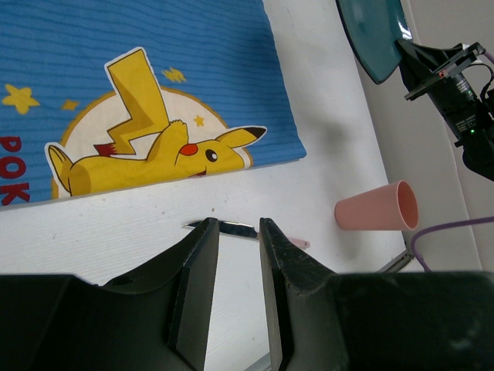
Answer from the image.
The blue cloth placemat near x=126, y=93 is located 0.27 meters from the end effector's fingertips.
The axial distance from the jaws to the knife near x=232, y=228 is 0.14 meters.
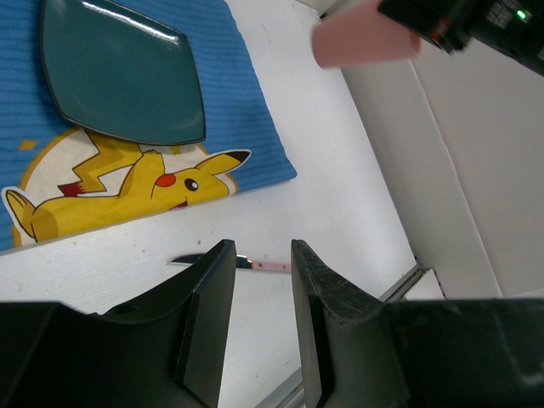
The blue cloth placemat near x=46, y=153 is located 0.28 meters from the end effector's fingertips.
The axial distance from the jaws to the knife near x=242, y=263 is 0.14 meters.
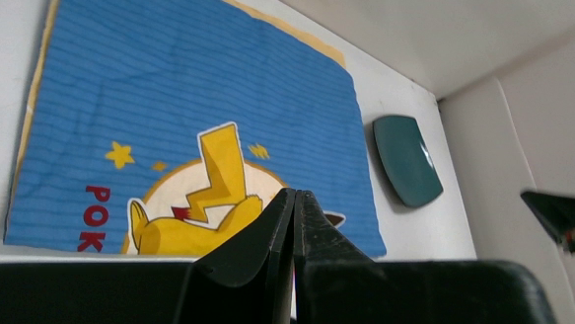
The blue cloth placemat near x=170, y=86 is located 0.35 meters from the end effector's fingertips.
